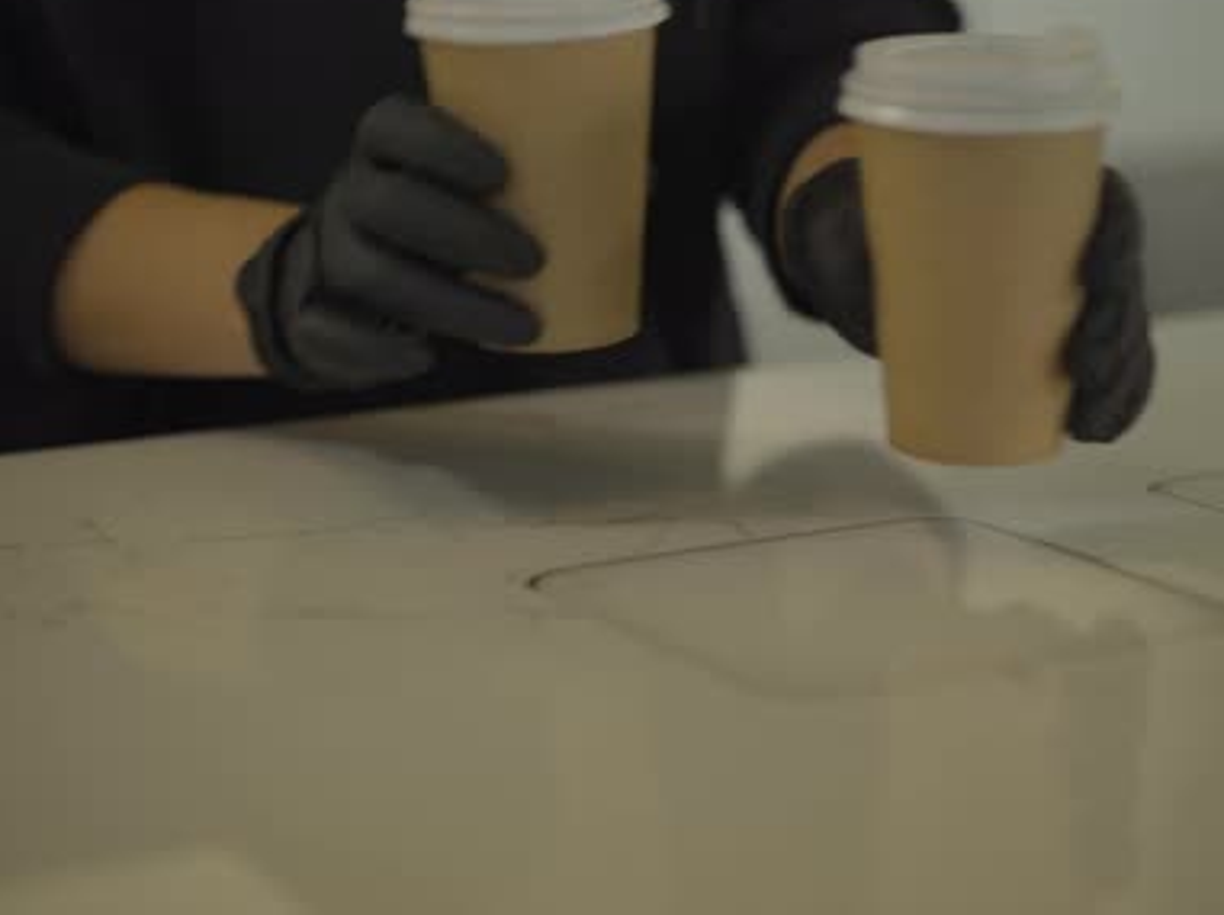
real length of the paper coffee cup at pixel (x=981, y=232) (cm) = 14
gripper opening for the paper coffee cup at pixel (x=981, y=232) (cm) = 7
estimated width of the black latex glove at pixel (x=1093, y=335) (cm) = 9
